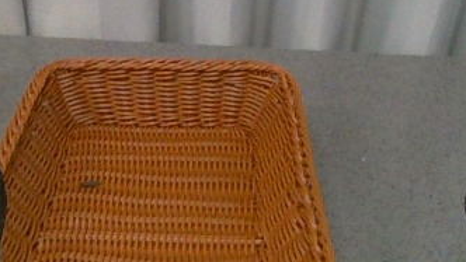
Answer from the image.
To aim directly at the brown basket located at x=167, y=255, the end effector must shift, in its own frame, down.
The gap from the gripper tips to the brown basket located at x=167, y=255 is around 13.2 in.
